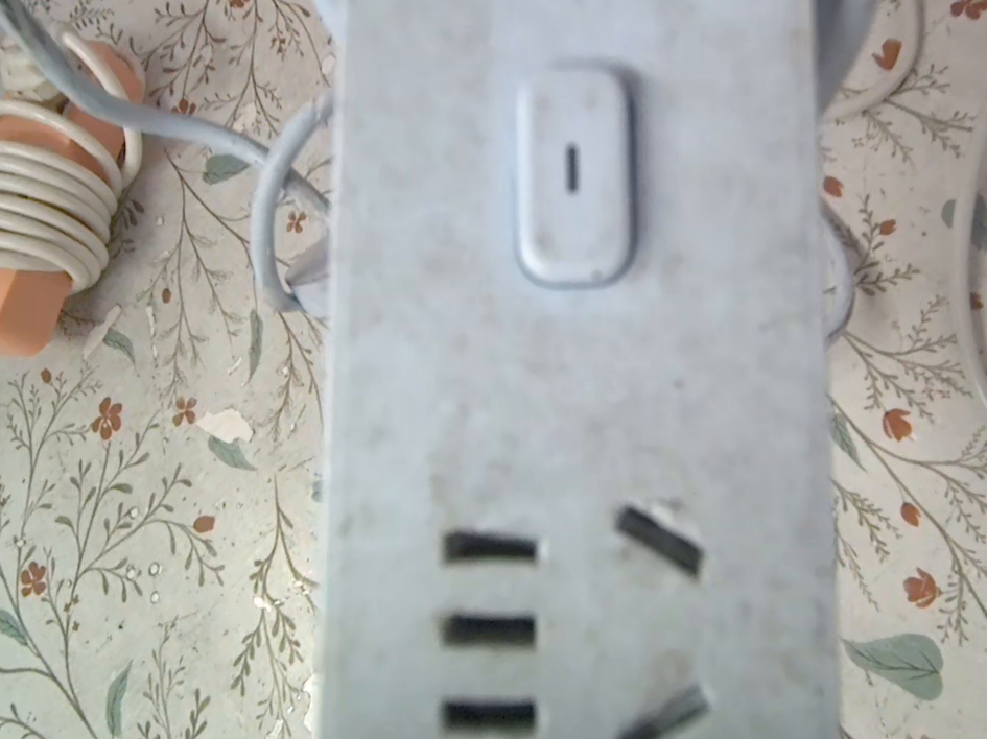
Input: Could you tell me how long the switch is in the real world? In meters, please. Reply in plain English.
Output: Best guess, 0.019 m.
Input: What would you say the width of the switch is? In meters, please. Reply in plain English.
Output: 0.011 m, roughly.
